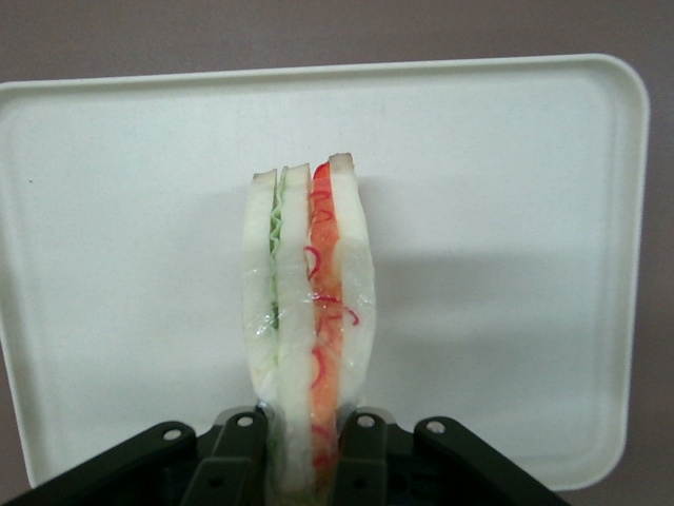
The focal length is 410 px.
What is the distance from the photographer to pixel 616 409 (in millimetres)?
265

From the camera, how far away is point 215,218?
0.791 feet

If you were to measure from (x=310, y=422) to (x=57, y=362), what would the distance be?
0.705ft

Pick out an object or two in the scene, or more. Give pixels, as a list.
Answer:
- film-wrapped sandwich [309, 315]

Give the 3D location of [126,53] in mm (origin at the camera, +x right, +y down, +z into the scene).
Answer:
(-119, -115, 227)

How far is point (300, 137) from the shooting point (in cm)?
23.5

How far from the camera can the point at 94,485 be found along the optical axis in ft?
0.30

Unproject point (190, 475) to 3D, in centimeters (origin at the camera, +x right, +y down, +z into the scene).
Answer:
(-3.3, 4.7, 8.8)

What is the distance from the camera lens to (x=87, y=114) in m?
0.23

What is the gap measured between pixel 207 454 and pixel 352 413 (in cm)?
4.3

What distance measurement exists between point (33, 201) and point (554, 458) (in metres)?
0.36

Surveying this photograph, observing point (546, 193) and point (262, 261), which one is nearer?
point (262, 261)

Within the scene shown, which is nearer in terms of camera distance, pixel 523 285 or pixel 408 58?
pixel 408 58

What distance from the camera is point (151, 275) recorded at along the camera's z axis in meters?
0.25

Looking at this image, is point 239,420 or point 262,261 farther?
point 262,261

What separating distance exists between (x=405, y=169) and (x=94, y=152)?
180 mm

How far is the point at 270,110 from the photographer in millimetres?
232

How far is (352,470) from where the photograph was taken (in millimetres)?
90
